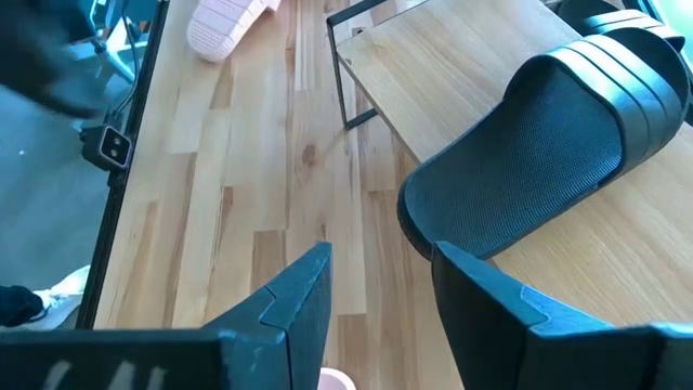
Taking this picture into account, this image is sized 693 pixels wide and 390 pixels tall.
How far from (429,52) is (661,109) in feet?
0.60

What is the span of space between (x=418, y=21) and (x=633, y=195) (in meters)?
0.24

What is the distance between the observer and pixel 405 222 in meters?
0.23

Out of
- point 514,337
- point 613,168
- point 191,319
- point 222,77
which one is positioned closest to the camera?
point 514,337

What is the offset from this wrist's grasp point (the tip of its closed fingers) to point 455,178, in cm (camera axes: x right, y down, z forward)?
(5.8, -3.0, 12.3)

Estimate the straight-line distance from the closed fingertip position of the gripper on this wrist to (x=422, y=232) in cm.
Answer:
11.9

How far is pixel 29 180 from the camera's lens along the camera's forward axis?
144.9 cm

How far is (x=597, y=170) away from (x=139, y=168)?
1.707 ft

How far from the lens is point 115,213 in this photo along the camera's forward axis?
1.486 ft

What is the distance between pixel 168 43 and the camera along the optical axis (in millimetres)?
575

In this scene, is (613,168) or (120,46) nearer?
(613,168)

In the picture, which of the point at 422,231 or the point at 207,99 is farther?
the point at 207,99

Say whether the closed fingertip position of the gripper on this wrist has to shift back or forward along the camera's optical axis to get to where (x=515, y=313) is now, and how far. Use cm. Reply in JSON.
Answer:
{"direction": "back", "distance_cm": 4.6}

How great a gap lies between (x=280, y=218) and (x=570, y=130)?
1.043 ft

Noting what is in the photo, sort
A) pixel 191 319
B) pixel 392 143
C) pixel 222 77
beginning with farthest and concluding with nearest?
pixel 222 77 > pixel 392 143 > pixel 191 319

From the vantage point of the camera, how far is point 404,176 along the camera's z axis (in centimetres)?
44.5

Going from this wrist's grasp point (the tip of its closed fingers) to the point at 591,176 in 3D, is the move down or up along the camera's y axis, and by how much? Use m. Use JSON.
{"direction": "up", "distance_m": 0.031}

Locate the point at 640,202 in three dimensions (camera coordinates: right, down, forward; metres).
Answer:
(0.215, 0.005, 0.259)

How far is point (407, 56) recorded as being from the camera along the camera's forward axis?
32.7 centimetres

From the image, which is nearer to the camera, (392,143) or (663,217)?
(663,217)

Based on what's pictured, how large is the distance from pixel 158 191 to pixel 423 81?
0.37m

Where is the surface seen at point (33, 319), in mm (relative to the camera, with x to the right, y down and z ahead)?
(-925, 356, 1004)

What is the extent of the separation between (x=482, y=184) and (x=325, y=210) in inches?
9.37

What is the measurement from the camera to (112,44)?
1491 mm

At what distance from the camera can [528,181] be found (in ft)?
0.73

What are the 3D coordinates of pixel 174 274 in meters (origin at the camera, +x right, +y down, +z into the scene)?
(-0.211, 0.094, 0.414)

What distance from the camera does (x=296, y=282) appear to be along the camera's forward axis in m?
0.07
